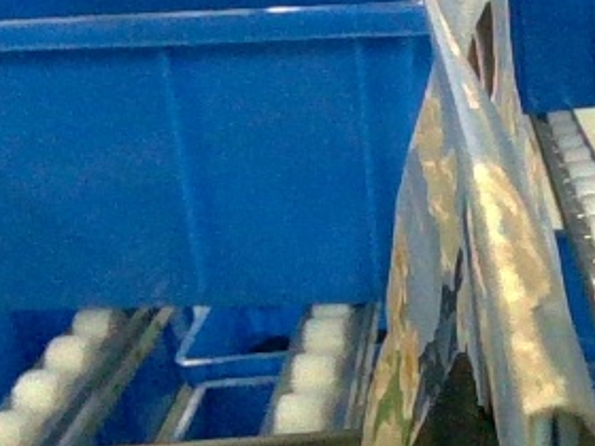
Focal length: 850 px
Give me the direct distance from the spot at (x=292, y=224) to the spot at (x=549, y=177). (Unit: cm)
~29.0 cm
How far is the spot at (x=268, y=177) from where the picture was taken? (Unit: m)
About 0.451 m.
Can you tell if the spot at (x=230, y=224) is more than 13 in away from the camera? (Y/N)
Y
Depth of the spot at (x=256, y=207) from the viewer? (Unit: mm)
460 mm.
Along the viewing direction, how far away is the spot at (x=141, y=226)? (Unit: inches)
Around 18.8 in.
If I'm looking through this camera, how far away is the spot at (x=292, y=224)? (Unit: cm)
The camera is 46.0 cm from the spot at (x=292, y=224).
